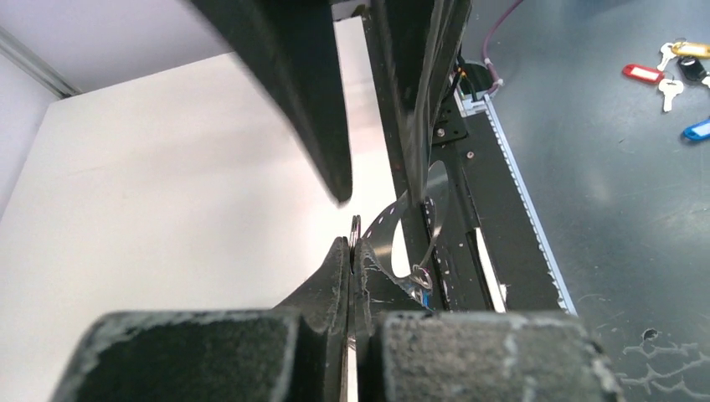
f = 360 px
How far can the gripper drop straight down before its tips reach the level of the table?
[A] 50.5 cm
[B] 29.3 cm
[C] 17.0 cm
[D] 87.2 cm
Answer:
[B]
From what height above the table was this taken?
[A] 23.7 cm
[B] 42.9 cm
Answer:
[B]
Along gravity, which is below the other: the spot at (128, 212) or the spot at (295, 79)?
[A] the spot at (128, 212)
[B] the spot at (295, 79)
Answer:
[A]
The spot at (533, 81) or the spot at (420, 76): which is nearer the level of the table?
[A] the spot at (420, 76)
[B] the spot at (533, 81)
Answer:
[B]
